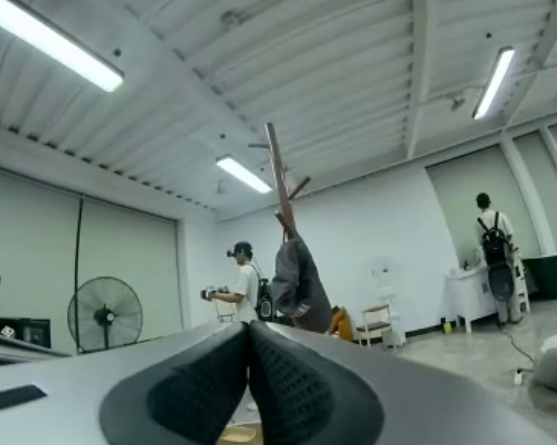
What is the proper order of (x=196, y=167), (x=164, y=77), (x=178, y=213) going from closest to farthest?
(x=164, y=77) → (x=196, y=167) → (x=178, y=213)

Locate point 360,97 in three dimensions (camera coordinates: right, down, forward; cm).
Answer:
(122.7, -178.1, 302.9)

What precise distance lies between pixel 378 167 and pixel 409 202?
98.3 cm

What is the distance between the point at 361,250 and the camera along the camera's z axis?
15.975 ft

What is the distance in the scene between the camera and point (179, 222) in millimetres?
4989

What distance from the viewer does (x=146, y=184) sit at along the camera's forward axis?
4050 millimetres

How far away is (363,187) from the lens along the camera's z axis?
198.74 inches

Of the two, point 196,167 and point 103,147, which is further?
point 196,167

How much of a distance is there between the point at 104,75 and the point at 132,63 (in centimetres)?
46.6

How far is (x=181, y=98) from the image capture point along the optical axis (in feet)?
7.865

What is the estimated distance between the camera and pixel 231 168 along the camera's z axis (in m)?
3.288

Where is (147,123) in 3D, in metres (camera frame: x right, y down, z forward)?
(-1.736, -1.331, 2.617)

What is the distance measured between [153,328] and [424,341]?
517.5 cm

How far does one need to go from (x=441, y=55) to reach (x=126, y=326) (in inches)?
213.22

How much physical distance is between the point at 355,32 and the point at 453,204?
13.293ft

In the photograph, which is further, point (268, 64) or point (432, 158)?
point (432, 158)

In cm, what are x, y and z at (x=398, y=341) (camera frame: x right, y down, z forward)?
(230.0, 226.0, 401.3)

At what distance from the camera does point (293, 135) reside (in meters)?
3.638

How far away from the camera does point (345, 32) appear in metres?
1.996

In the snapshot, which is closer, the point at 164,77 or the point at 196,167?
the point at 164,77

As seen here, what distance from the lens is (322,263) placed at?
5.138 m

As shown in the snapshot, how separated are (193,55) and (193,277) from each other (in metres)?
4.434

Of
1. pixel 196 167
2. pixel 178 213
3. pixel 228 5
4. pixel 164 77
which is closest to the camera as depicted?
pixel 228 5
